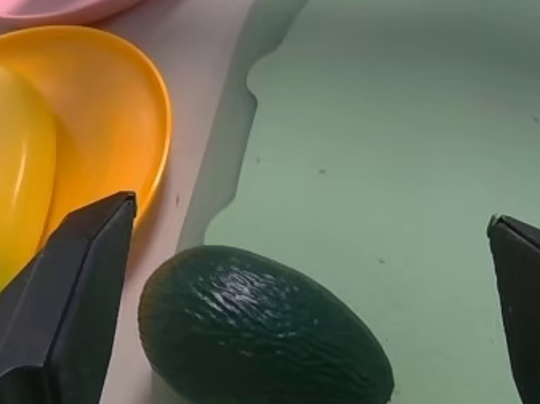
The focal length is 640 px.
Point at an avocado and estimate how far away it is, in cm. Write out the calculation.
Pixel: (261, 332)
Endpoints: (139, 300), (392, 384)
Size in pixels = sqrt((392 - 139)^2 + (384 - 300)^2) = 267 px
True size ≈ 9.0 cm
Distance = focal length * true size / size in pixels = 640 * 9.0 / 267 = 21.6 cm
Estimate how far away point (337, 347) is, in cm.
20.5
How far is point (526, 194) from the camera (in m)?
0.266
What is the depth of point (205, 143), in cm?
32.5
